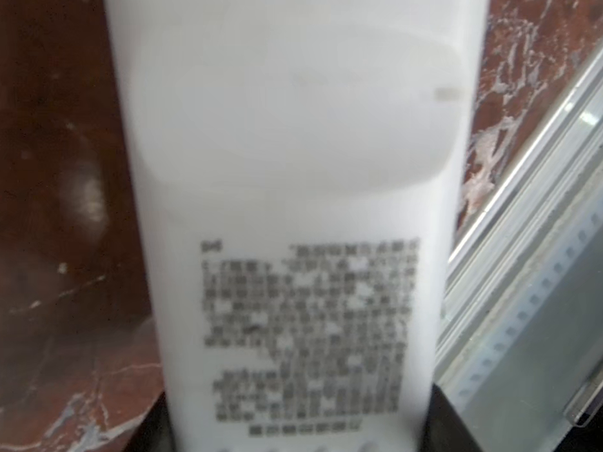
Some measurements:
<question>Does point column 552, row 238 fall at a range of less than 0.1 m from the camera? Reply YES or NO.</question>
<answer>NO</answer>
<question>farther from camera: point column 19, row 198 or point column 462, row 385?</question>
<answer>Point column 462, row 385</answer>
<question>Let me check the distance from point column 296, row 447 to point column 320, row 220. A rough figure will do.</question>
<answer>Approx. 0.04 m</answer>
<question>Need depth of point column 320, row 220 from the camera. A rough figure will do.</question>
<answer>Approx. 0.06 m</answer>
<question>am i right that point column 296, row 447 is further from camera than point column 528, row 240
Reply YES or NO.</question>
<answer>NO</answer>
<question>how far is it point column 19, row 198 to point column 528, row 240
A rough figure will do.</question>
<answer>Approx. 0.21 m</answer>
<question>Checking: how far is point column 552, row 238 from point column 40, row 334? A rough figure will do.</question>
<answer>Approx. 0.23 m</answer>
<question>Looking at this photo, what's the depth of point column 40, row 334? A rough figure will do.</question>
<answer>Approx. 0.10 m</answer>
